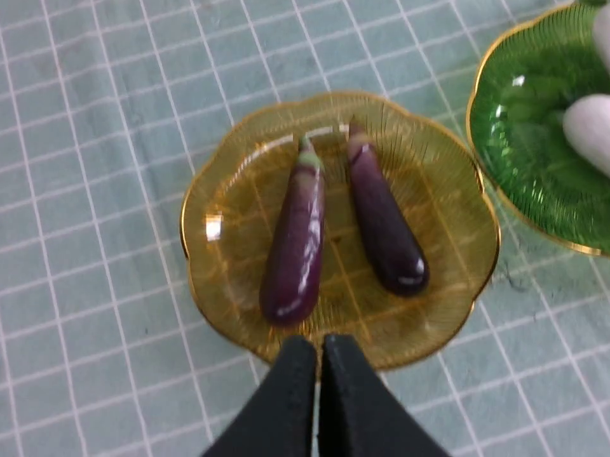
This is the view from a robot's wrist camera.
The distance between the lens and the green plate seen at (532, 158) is 48.0 cm.
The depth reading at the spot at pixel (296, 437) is 7.8 cm.
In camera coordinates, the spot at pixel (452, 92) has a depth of 51.5 cm.
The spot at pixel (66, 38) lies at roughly 55.5 cm from the camera.
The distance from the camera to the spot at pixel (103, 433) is 44.3 cm.
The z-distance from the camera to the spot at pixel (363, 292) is 46.2 cm.
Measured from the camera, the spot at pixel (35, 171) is 51.5 cm away.
